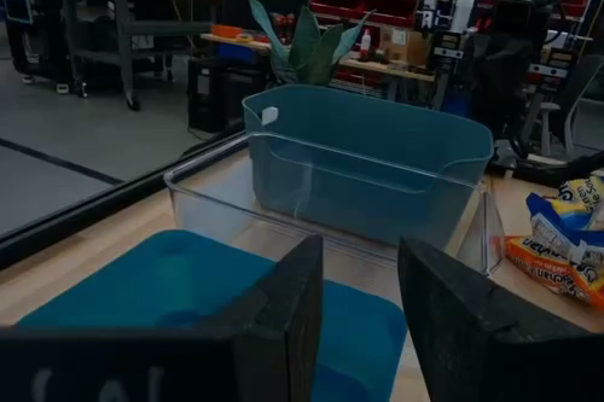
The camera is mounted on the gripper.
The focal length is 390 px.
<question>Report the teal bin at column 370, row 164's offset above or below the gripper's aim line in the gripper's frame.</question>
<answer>Down by 5.3 cm</answer>
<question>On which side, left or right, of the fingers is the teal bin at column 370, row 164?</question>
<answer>Right</answer>
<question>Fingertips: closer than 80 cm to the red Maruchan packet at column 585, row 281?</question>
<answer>Yep</answer>
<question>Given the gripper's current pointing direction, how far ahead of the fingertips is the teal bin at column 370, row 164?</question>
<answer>27.0 cm</answer>
